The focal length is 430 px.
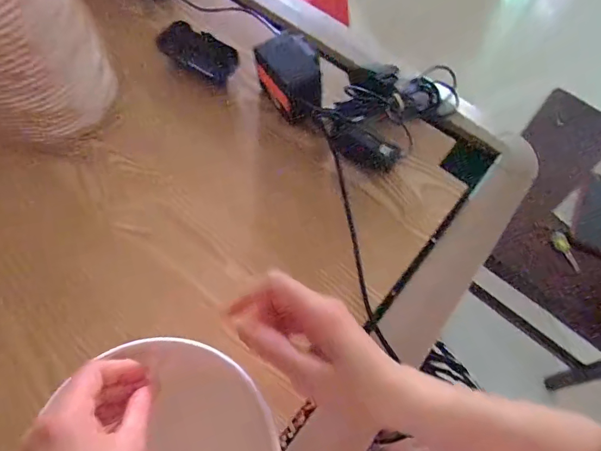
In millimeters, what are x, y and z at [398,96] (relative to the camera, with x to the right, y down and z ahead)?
(117, -153, 508)

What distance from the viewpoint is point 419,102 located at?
1.732ft

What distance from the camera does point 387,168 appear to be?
49.1 centimetres

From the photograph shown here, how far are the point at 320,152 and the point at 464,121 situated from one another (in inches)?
7.71

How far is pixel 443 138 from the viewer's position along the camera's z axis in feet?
1.654

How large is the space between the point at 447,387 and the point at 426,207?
21.9 cm

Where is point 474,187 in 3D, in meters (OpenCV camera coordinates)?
(0.202, -0.045, 0.499)

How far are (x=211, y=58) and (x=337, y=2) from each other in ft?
1.433

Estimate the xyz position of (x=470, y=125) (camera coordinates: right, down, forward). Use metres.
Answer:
(0.211, -0.124, 0.531)

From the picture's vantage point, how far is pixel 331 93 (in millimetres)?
515

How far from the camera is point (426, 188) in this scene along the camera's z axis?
1.587ft

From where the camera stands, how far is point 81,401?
24.4 centimetres

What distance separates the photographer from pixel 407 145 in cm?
49.5

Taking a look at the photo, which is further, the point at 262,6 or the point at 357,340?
the point at 262,6

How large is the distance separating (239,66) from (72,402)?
43.7 cm

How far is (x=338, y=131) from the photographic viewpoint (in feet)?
1.597

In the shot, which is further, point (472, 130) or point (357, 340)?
point (472, 130)

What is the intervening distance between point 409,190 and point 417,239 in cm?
5.8

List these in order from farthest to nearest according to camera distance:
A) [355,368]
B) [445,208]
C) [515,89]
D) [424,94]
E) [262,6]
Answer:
1. [515,89]
2. [262,6]
3. [424,94]
4. [445,208]
5. [355,368]

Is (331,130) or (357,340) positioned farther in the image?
(331,130)

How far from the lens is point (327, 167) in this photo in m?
0.478

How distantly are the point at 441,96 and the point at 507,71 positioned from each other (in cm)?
104.2

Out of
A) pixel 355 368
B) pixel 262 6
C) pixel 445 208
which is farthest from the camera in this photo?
pixel 262 6
